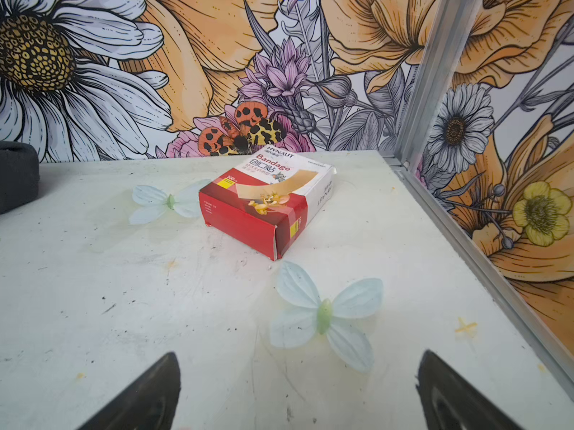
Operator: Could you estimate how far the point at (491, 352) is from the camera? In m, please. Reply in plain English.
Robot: The camera is separated from the point at (491, 352) by 0.184 m.
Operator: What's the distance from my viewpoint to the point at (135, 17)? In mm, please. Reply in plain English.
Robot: Relative to the camera, the point at (135, 17) sits at a depth of 330 mm.
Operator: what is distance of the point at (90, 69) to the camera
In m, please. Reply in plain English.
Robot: The range from the camera to the point at (90, 69) is 0.358 m.
